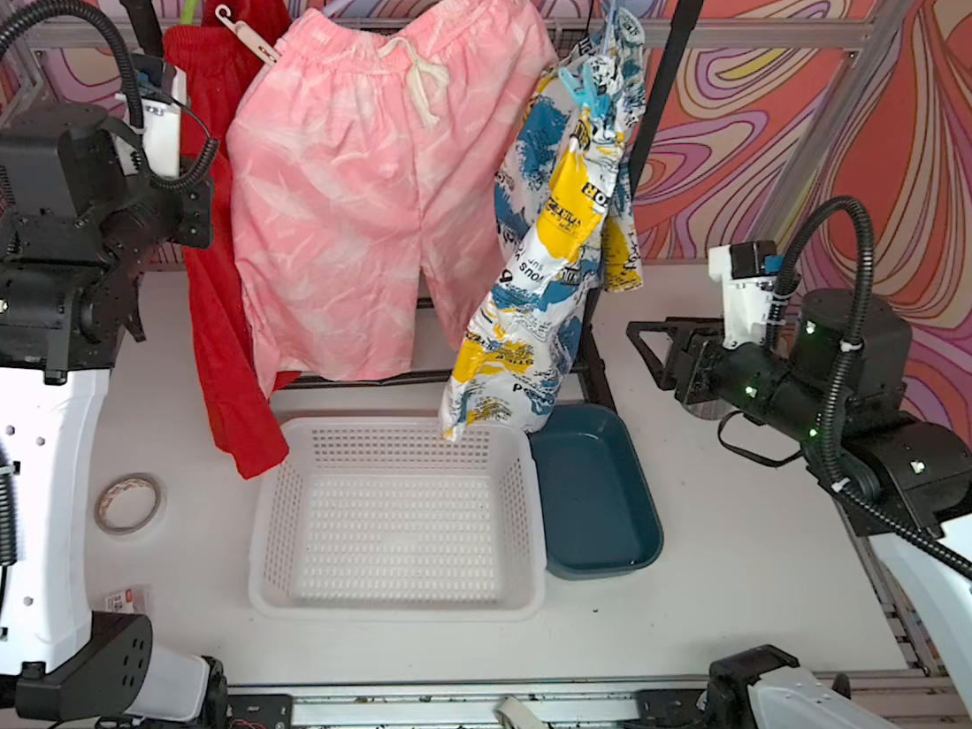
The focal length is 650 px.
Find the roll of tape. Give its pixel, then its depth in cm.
(133, 505), 92.4 cm
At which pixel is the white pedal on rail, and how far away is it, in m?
(508, 712), 0.745 m
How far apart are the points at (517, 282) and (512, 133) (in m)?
0.262
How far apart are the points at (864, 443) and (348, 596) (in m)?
0.621
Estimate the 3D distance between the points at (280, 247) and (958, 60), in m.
0.850
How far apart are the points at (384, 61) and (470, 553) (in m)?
0.627
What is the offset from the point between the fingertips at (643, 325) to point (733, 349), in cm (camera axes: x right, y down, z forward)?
4.3, 2.1, -9.9
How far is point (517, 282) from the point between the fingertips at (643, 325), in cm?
14.7
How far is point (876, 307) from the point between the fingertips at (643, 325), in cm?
21.9
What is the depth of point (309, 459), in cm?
93.1
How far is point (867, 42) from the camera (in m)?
0.910
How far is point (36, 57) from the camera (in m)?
0.912
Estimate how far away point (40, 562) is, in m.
0.376
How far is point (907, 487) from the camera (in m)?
0.426
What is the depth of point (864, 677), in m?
0.712
